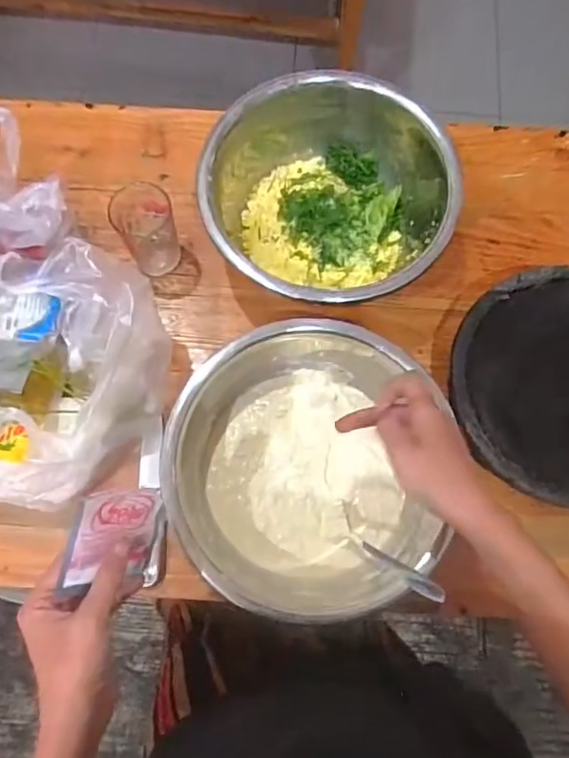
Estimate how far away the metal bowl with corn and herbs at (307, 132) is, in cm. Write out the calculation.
Edges: (196, 185), (462, 185)
Actual span: about 29.6 cm
Apparent span = 462 - 196 = 266 px
Focal length: about 560 px
Depth = focal length * actual span / apparent span = 560 * 29.6 / 266 = 62.3 cm
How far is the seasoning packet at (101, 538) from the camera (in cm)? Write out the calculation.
Edges: (158, 490), (56, 602)
Actual span: about 11.2 cm
Apparent span = sqrt((158 - 56)^2 + (602 - 490)^2) = 151 px
Depth = focal length * actual span / apparent span = 560 * 11.2 / 151 = 41.5 cm
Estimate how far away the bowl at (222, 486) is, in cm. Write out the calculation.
Edges: (306, 319), (306, 623)
Actual span: about 30.0 cm
Apparent span = 623 - 319 = 304 px
Depth = focal length * actual span / apparent span = 560 * 30.0 / 304 = 55.3 cm
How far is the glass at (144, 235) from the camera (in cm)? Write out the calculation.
Edges: (124, 186), (175, 268)
Actual span: about 11.1 cm
Apparent span = sqrt((175 - 124)^2 + (268 - 186)^2) = 97 px
Depth = focal length * actual span / apparent span = 560 * 11.1 / 97 = 64.1 cm
